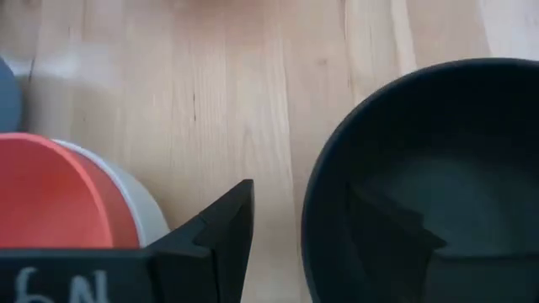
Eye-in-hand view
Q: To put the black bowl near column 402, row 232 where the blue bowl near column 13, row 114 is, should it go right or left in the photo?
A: Left.
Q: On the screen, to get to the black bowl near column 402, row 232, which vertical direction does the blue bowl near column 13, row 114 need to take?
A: Down.
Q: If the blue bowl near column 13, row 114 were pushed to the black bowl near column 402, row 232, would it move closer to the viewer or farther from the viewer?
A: Closer.
